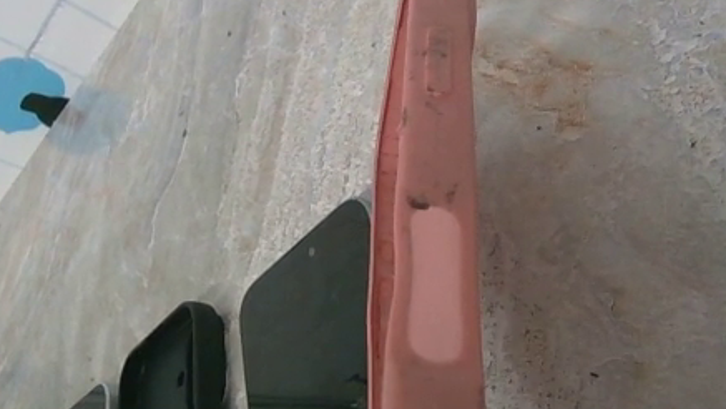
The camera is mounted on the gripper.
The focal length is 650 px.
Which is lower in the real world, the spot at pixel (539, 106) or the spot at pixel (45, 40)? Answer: the spot at pixel (539, 106)
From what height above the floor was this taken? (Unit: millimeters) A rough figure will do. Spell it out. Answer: one hundred twenty-six millimetres
